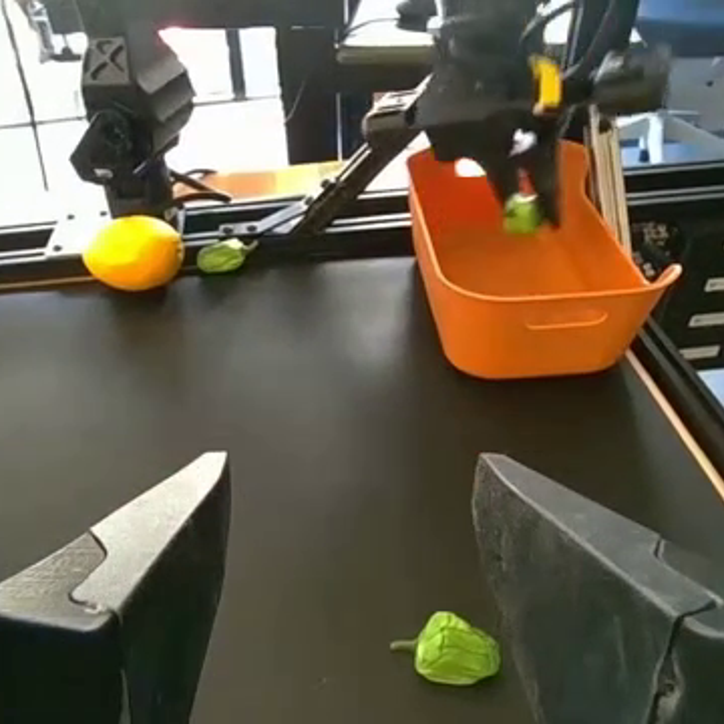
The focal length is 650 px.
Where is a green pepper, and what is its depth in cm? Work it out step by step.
Pixel: (457, 650)
Edge pixels: (419, 634), (490, 676)
Apparent span = √((490 − 419)² + (676 − 634)²) = 82 px
Physical span ≈ 3.5 cm
Depth = focal length × physical span / apparent span = 650 × 3.5 / 82 = 27.7 cm
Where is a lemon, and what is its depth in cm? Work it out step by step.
Pixel: (135, 250)
Edge pixels: (83, 253), (182, 253)
Apparent span = 182 − 83 = 99 px
Physical span ≈ 7.7 cm
Depth = focal length × physical span / apparent span = 650 × 7.7 / 99 = 50.6 cm
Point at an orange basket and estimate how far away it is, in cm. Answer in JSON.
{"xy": [564, 318], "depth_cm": 38.2}
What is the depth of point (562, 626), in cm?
7.8
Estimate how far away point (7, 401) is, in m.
0.446
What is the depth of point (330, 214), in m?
0.544
